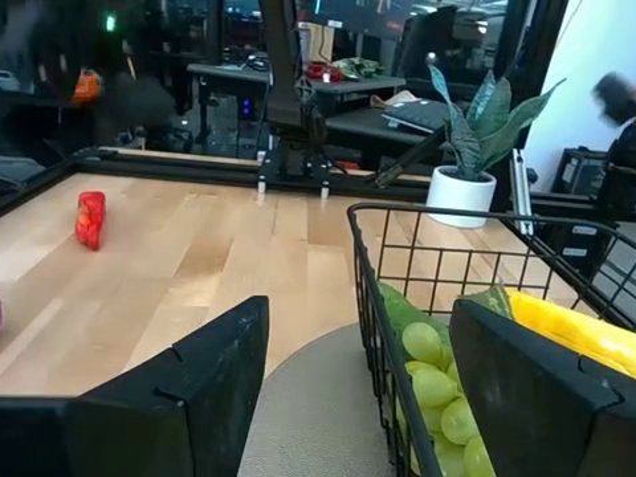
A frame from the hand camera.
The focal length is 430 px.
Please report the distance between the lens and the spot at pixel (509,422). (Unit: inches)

3.1

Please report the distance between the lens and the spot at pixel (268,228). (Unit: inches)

27.1

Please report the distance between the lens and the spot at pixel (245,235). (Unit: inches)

25.8

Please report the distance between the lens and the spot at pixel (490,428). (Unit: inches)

3.3

